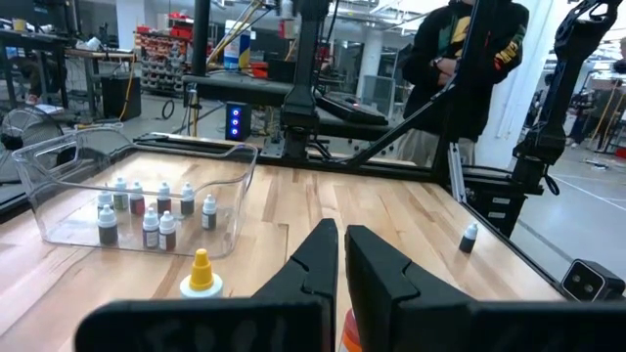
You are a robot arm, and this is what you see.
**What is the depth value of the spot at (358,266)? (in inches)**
3.2

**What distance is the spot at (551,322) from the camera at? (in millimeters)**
35

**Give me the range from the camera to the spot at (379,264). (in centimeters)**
7.3

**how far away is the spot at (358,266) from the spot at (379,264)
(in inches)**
0.4

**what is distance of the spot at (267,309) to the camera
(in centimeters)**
3.5

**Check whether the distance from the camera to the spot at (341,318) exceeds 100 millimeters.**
yes

